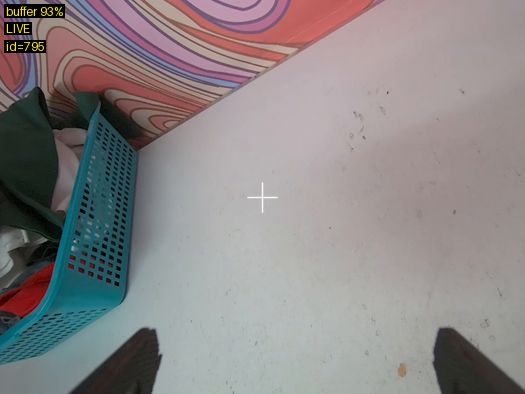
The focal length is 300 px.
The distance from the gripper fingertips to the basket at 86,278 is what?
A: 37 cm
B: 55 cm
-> A
